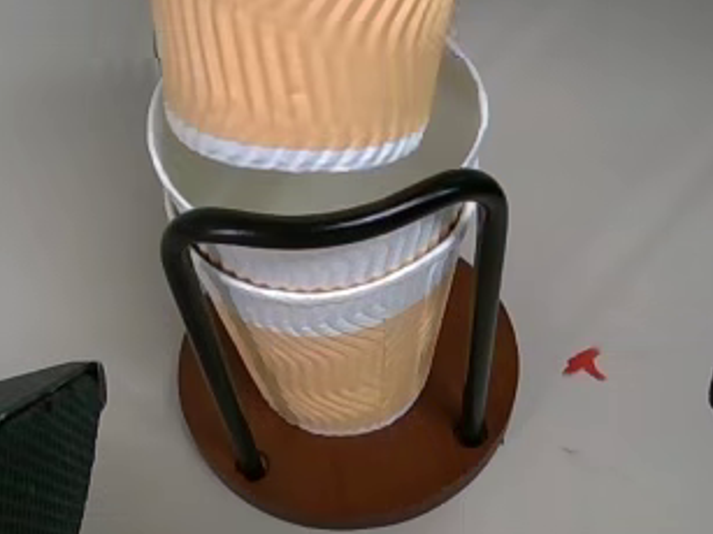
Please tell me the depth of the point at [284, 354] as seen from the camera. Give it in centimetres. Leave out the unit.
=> 21.4
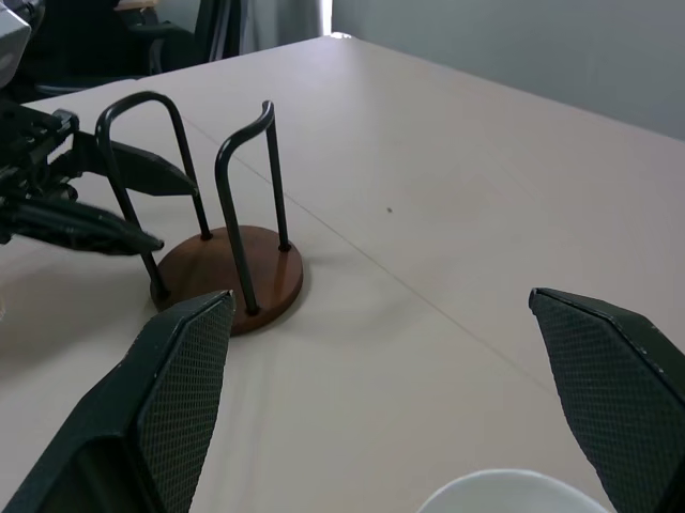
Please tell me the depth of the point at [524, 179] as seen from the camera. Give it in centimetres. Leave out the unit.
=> 40.4
